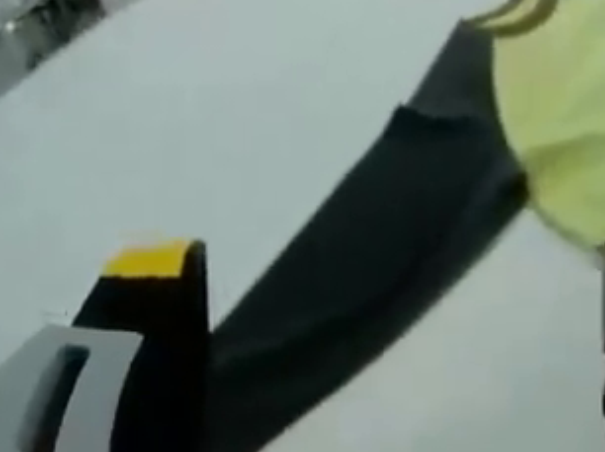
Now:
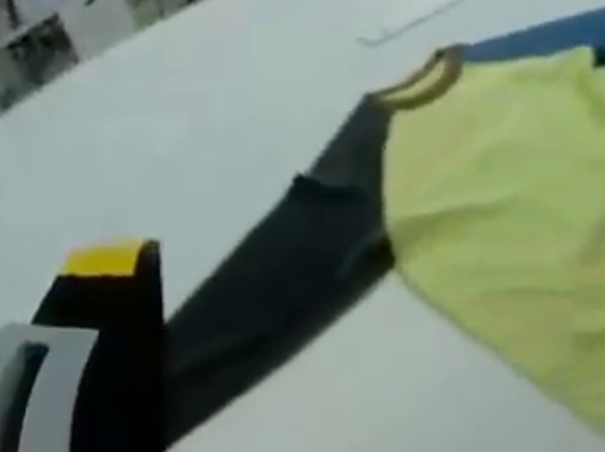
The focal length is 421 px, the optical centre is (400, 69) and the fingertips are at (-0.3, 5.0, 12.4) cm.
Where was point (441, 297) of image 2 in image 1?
[584, 229]
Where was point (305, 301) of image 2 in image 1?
[428, 247]
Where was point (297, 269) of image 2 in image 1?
[413, 211]
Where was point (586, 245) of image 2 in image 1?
out of view
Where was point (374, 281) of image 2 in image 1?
[512, 215]
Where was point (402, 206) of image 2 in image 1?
[525, 134]
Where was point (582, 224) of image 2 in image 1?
out of view
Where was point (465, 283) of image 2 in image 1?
out of view
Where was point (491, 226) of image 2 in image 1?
out of view
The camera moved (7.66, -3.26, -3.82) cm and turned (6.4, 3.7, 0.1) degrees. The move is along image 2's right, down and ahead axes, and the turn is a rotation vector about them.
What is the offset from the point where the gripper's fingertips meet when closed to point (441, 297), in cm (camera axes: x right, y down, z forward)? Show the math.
Match in image 1: (584, 229)
Lens distortion: too large to triangulate
Depth ≈ 27.6 cm
Right of the camera ≈ 3.0 cm
Down from the camera ≈ 16.8 cm
Offset = (right, down, depth) − fingertips = (3.0, 16.8, 27.6) − (-0.3, 5.0, 12.4) = (3.3, 11.8, 15.2) cm
Between the fingers? no
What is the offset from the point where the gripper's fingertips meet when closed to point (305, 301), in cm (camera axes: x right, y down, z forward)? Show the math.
Match in image 1: (428, 247)
Lens distortion: too large to triangulate
Depth ≈ 28.9 cm
Right of the camera ≈ -7.5 cm
Down from the camera ≈ 18.3 cm
Offset = (right, down, depth) − fingertips = (-7.5, 18.3, 28.9) − (-0.3, 5.0, 12.4) = (-7.2, 13.3, 16.5) cm
Between the fingers? no
